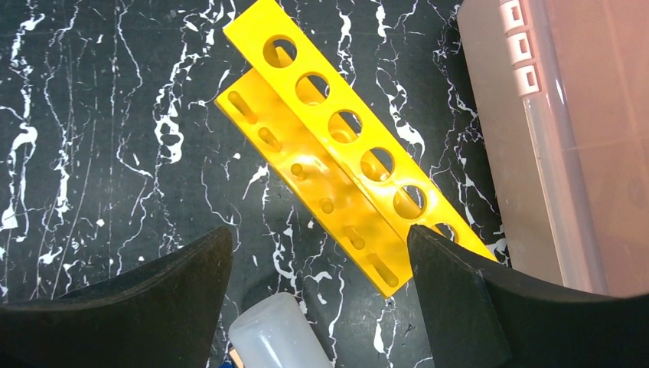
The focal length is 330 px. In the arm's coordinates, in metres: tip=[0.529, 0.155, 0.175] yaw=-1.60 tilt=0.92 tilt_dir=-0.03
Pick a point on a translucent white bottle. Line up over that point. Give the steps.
Translucent white bottle: at (273, 340)
Where the gripper would land: (314, 215)
Gap right in the image ≈ -0.029 m
Gap up in the image ≈ -0.092 m
Image right, in the arm's axes = (cos(yaw), sin(yaw)) = (cos(-1.60), sin(-1.60)) = (-0.029, -1.000)
Image up, in the arm's axes = (-sin(yaw), cos(yaw)) = (1.000, -0.029)
Move = gap right × image right + gap up × image up = -0.029 × (-0.029, -1.000) + (-0.092) × (1.000, -0.029) = (-0.091, 0.032) m
Goal = tip + move = (0.529, 0.155) + (-0.091, 0.032) = (0.438, 0.187) m
Distance to move = √((-0.091)² + 0.032²) = 0.096 m
Lined up before moving (within 0.02 m)? 0.096 ≥ 0.02, so no
